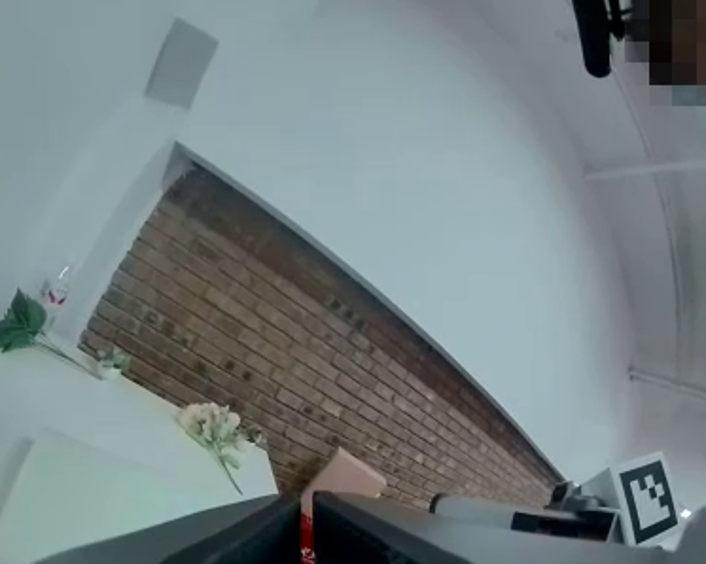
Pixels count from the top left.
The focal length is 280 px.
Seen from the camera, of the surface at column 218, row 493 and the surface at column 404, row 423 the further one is the surface at column 404, row 423.
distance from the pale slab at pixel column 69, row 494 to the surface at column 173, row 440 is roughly 32.6 centimeters
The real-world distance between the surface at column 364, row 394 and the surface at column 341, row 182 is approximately 84.2 centimeters.
